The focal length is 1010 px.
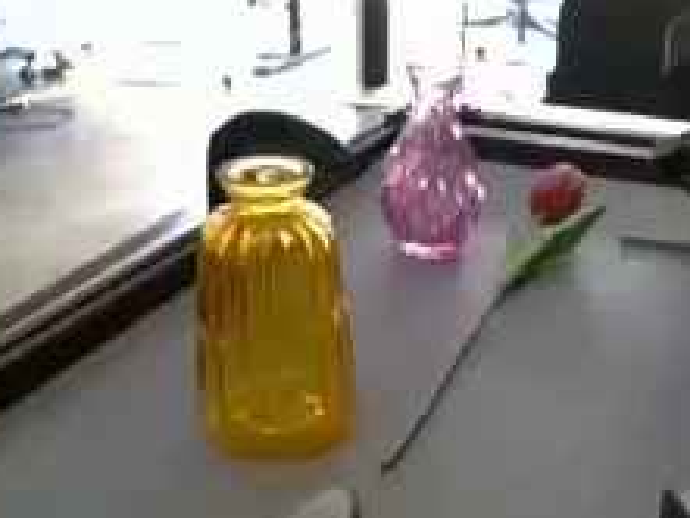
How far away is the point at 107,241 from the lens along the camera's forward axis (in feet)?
9.771

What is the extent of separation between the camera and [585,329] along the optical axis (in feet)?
1.680

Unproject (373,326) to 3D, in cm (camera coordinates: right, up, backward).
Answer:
(1.5, -3.5, -51.6)

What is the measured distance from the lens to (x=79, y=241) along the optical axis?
297.7 cm

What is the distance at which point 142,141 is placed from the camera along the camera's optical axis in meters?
3.833

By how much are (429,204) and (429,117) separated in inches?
1.91

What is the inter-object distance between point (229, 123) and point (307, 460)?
0.371 metres

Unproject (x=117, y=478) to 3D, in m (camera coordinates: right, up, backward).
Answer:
(-0.088, -0.086, -0.394)

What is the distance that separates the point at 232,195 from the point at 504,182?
377 mm

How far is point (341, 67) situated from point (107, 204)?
161.2 centimetres

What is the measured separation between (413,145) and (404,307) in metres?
0.100

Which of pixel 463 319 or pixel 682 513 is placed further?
pixel 463 319

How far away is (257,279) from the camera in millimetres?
385

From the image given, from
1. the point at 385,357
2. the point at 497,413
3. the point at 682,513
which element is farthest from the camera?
the point at 385,357

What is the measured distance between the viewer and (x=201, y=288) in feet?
1.308

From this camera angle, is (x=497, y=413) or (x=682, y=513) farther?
(x=497, y=413)

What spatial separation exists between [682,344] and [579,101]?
1533 mm

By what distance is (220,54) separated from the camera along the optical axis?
15.671 ft

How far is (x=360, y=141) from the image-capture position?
755 mm

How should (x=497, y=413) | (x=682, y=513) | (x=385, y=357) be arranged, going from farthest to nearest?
(x=385, y=357) > (x=497, y=413) > (x=682, y=513)

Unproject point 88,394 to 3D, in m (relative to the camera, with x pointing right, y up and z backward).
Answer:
(-0.114, -0.061, -0.458)

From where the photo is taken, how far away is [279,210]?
0.389 metres
